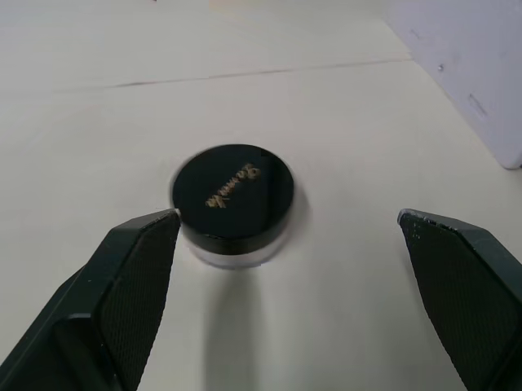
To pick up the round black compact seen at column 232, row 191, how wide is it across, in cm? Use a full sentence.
The round black compact seen at column 232, row 191 has a width of 4.9 cm.
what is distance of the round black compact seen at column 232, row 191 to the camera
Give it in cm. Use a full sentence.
The camera sees the round black compact seen at column 232, row 191 at a depth of 13.5 cm.
